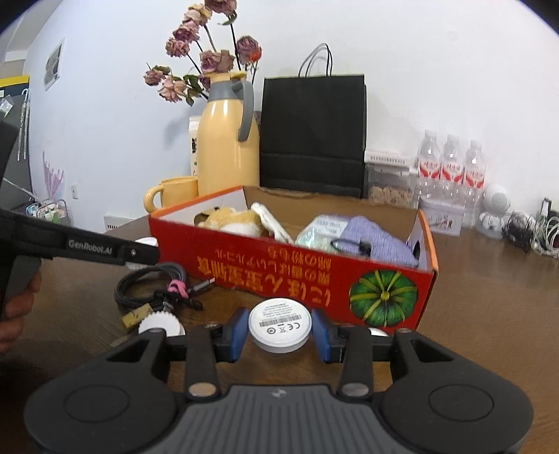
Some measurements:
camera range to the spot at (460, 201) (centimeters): 51
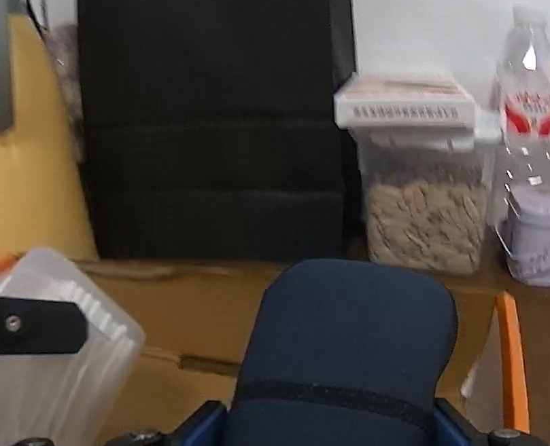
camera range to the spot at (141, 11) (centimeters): 42
